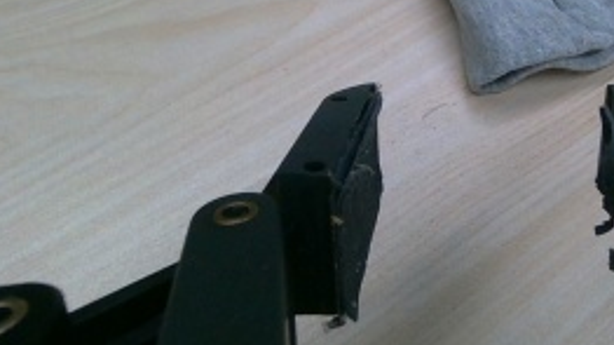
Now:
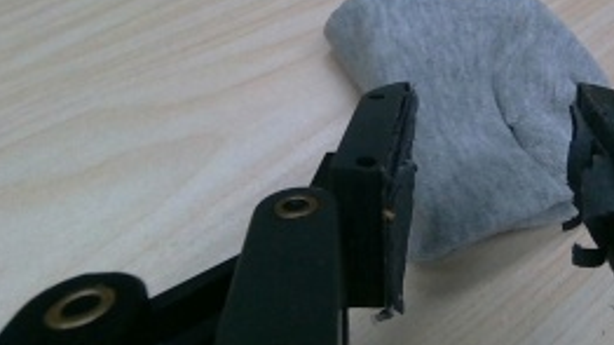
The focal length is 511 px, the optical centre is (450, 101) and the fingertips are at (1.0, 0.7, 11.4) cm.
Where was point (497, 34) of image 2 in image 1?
out of view
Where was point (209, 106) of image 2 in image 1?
out of view
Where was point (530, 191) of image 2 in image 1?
[570, 36]
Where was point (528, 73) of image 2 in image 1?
out of view
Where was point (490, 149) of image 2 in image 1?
[536, 6]
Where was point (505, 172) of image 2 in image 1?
[549, 20]
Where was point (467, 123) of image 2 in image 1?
out of view
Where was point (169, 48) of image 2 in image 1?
out of view
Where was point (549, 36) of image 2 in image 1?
out of view
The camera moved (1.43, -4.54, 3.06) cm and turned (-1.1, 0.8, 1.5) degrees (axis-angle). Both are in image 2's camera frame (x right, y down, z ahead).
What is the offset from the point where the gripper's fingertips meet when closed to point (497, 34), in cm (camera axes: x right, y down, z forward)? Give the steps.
Match in image 1: out of view, so can't triangulate
Depth ≈ 14.7 cm
Right of the camera = (x − centre x) × depth / focal length = (497 − 450) × 14.7 / 511 = 1.4 cm
Down from the camera = (y − centre y) × depth / focal length = (34 − 101) × 14.7 / 511 = -1.9 cm
From the fingertips = (right, down, depth) − fingertips = (1.4, -1.9, 14.7) − (1.0, 0.7, 11.4) = (0.4, -2.6, 3.3) cm
If I closed now, would that point be between the fingertips? no
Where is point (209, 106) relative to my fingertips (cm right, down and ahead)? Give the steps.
Match in image 1: out of view, so can't triangulate
Depth ≈ 14.9 cm
Right of the camera = (x − centre x) × depth / focal length = (209 − 450) × 14.9 / 511 = -7.0 cm
Down from the camera = (y − centre y) × depth / focal length = (106 − 101) × 14.9 / 511 = 0.1 cm
From the fingertips = (right, down, depth) − fingertips = (-7.0, 0.1, 14.9) − (1.0, 0.7, 11.4) = (-8.0, -0.6, 3.5) cm
If I closed now, would that point be between the fingertips? no
